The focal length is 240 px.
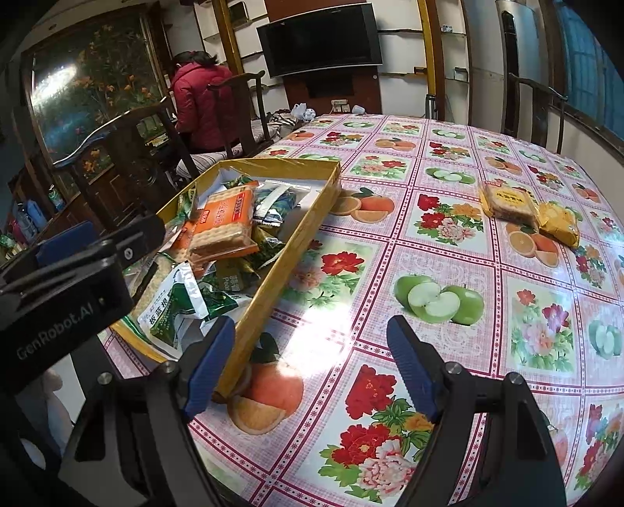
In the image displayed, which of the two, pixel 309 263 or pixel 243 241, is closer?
pixel 243 241

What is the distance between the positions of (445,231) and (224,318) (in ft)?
0.774

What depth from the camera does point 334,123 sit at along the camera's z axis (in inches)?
22.44

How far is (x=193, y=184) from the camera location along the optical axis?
33.7 centimetres

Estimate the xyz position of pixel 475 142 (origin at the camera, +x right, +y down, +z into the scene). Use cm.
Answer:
(37.7, -26.3, 40.5)

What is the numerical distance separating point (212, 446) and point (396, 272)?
21.1 cm

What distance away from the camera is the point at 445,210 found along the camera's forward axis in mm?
257

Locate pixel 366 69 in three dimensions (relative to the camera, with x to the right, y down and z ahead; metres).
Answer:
(0.533, -1.762, 1.693)

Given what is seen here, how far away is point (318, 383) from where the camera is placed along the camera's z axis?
152 millimetres

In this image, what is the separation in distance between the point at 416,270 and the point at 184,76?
1.428 metres

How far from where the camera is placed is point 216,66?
100.6 centimetres

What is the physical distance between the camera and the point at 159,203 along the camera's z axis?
574mm

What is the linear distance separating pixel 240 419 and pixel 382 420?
3.85 inches

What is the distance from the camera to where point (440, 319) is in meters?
0.167

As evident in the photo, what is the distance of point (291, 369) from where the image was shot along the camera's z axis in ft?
0.535

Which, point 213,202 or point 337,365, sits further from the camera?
point 213,202

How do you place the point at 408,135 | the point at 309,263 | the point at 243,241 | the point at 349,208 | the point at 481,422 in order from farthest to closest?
the point at 408,135 > the point at 349,208 > the point at 309,263 > the point at 243,241 > the point at 481,422

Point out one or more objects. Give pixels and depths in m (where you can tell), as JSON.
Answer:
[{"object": "orange cracker pack", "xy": [224, 222], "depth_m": 0.203}, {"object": "white-green sachet", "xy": [171, 308], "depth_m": 0.171}, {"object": "tan cake pack", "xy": [507, 202], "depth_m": 0.221}, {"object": "shallow gold-rimmed box", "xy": [296, 234], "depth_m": 0.212}, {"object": "yellow pack", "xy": [557, 224]}, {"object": "pink fruit-and-flower cloth", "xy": [429, 296], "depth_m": 0.184}]
